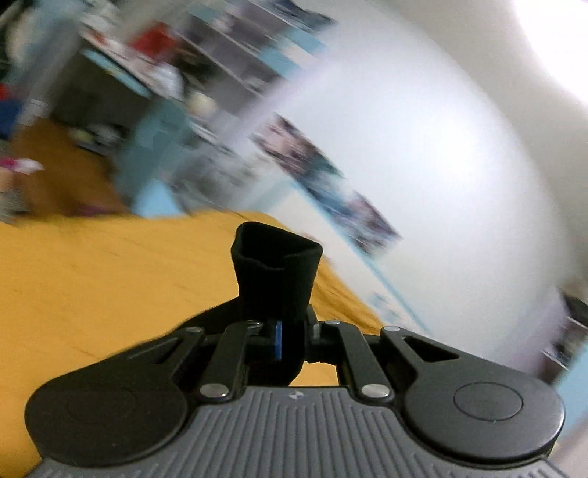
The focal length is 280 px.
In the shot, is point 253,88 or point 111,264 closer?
point 111,264

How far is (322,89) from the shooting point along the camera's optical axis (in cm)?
200.7

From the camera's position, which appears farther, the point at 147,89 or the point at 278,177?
the point at 278,177

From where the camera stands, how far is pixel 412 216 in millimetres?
2012

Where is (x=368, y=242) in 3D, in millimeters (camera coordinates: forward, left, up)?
(2052, -523, 47)

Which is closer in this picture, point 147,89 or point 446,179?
point 147,89

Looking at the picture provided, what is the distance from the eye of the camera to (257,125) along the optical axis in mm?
2056

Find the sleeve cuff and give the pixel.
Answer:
(276, 265)

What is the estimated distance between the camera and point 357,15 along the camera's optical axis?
190.4 centimetres

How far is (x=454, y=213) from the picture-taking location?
1972 millimetres

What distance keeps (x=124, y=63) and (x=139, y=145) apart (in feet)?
2.574

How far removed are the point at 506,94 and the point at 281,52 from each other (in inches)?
83.66

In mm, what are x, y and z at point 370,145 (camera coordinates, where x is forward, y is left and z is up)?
(2009, -557, 796)

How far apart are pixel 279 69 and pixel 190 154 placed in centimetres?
89.7

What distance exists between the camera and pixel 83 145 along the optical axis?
5.104ft

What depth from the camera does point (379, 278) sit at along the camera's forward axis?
6.697 feet

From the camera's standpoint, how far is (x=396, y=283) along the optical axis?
2045mm

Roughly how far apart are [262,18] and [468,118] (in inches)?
76.77
